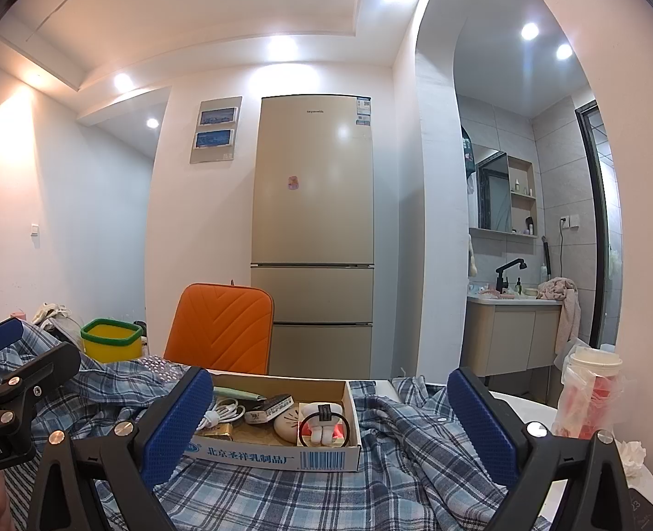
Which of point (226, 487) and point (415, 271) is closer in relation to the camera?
point (226, 487)

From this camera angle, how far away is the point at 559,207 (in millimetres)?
1519

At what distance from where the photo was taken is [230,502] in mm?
192

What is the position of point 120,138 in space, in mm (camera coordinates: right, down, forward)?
(-2371, -1525, 2381)

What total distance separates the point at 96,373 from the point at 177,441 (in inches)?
14.77

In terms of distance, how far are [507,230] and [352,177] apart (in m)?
1.247

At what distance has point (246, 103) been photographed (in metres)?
1.680

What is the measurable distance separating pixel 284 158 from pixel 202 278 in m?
0.950

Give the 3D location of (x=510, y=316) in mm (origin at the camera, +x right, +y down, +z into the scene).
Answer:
(967, 254, 1247)

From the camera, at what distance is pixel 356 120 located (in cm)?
118.4

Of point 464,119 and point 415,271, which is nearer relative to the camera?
point 415,271

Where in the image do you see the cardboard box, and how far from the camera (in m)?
(279, 455), 0.253 m

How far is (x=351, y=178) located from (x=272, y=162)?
0.352 meters

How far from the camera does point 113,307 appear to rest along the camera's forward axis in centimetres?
258.8

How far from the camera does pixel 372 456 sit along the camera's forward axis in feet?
0.935

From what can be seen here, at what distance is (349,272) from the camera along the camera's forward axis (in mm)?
1177

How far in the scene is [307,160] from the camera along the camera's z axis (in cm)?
117.9

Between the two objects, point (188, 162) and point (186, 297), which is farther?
point (188, 162)
